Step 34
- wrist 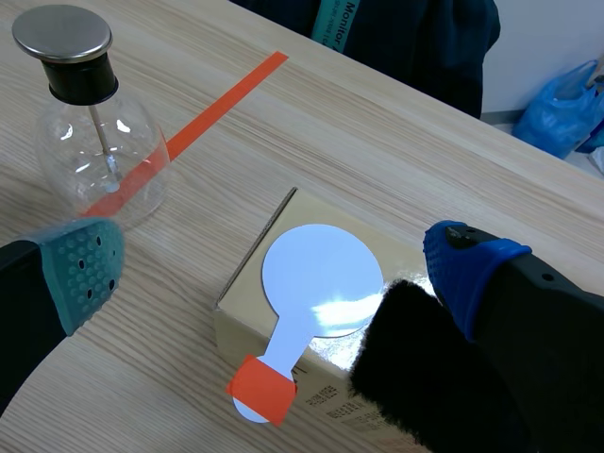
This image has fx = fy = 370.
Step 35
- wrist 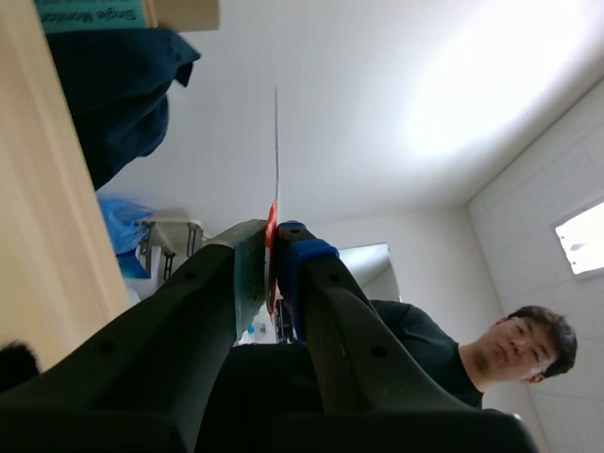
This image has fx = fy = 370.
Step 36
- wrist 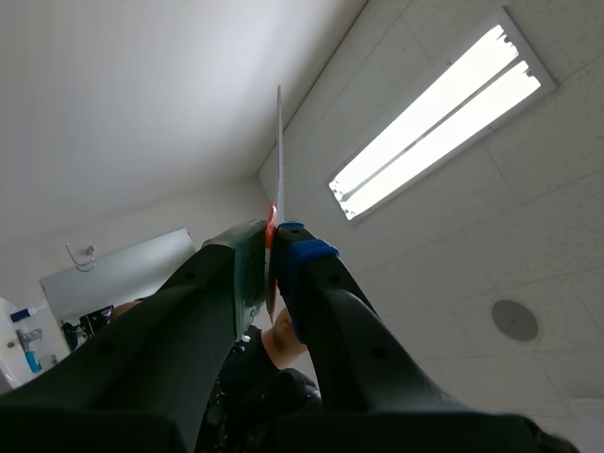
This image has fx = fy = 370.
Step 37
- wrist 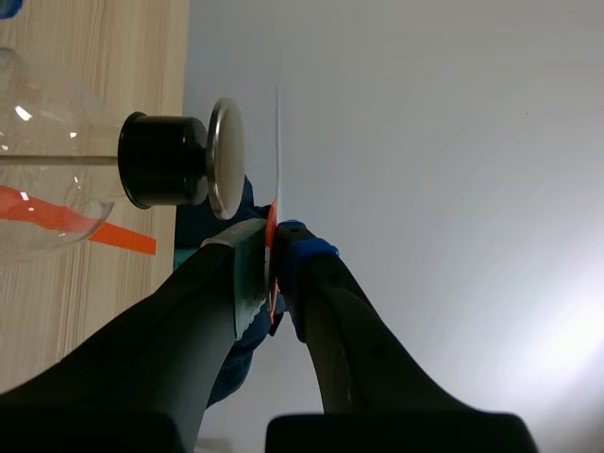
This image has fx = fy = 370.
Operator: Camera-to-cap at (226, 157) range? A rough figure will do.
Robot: 0.14 meters.
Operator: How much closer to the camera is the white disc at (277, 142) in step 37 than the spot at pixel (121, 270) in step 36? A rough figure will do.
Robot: 1.35 meters.
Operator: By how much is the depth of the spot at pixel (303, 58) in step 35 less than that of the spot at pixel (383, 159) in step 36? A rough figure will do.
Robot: 0.48 meters.
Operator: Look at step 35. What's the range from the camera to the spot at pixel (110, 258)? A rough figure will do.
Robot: 0.53 meters.
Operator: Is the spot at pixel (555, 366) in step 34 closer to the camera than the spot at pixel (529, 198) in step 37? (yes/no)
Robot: Yes.
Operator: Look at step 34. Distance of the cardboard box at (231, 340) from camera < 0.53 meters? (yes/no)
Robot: Yes.
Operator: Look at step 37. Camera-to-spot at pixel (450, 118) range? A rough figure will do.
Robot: 0.92 meters.
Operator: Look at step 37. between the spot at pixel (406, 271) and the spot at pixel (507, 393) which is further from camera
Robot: The spot at pixel (507, 393).
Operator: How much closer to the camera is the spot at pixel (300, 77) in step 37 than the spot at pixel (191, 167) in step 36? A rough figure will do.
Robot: 1.26 meters.
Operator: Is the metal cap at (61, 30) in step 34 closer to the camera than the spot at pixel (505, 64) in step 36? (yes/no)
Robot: Yes.
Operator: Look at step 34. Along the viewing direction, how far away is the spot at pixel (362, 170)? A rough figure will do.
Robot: 0.41 meters.
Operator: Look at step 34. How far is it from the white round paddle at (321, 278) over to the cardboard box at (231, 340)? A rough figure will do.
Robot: 0.07 meters.
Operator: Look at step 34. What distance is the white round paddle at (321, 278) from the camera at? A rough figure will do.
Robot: 0.21 meters.
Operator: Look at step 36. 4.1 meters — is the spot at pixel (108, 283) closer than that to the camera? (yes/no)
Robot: Yes.
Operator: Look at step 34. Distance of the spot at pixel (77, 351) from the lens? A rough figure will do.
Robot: 0.26 meters.
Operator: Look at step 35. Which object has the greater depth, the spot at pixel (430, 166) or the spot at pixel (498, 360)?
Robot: The spot at pixel (430, 166).
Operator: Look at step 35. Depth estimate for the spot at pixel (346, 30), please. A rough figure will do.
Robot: 1.14 meters.
